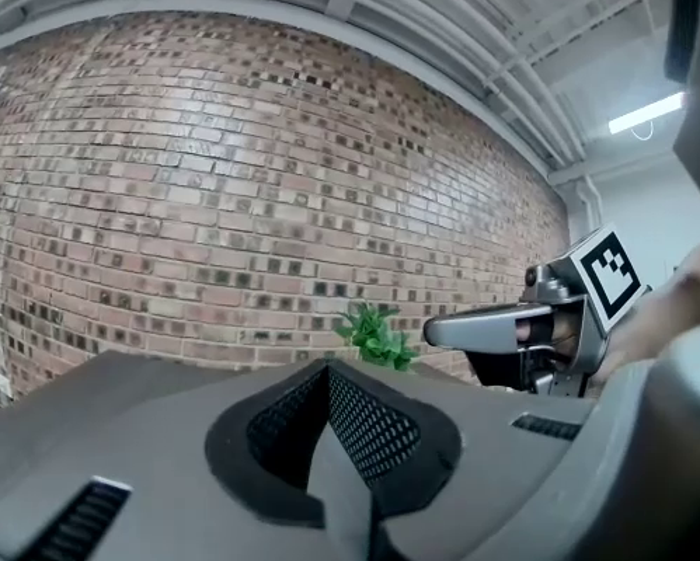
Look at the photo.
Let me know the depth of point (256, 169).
about 60.9 centimeters
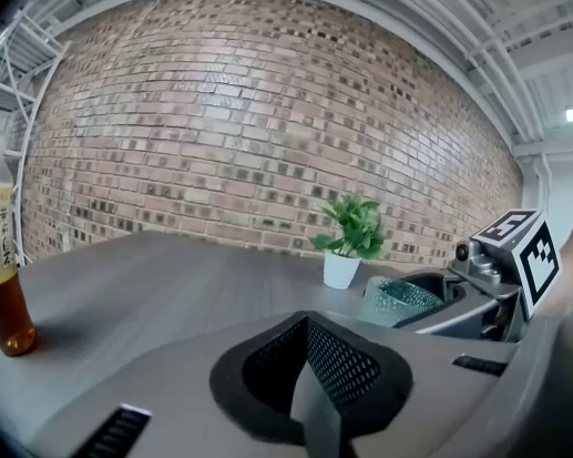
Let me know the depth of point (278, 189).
about 68.4 centimeters
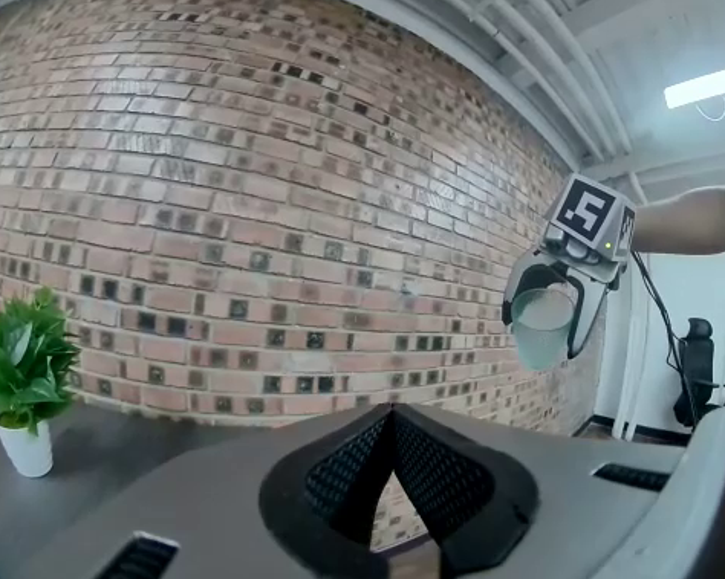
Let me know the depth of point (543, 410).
about 106.7 centimeters
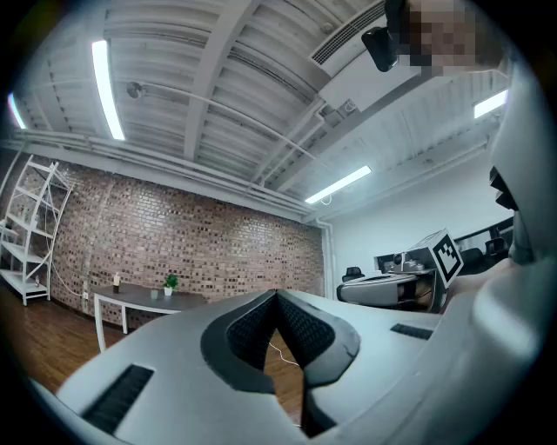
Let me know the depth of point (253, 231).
about 250.6 centimeters
